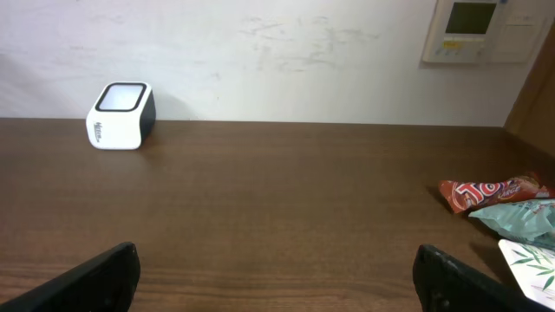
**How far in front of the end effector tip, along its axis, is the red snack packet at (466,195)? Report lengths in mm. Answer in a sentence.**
Along the tool axis, the red snack packet at (466,195) sits beyond the tool tip by 243 millimetres.

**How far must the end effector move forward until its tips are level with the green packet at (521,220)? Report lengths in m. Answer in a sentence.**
The approach-axis offset between the TCP and the green packet at (521,220) is 0.173 metres.

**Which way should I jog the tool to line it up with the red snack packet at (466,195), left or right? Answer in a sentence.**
To center on the red snack packet at (466,195), the arm must translate right.

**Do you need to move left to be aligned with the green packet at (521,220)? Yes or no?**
no

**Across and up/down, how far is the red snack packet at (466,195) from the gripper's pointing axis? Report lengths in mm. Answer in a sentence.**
Aligning the claw with the red snack packet at (466,195) in the gripper's frame takes 252 millimetres to the right and 130 millimetres down.

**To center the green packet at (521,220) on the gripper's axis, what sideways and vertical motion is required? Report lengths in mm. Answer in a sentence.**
In the gripper frame, pointing the fingers straight at the green packet at (521,220) calls for a shift of 263 millimetres to the right and 117 millimetres down.

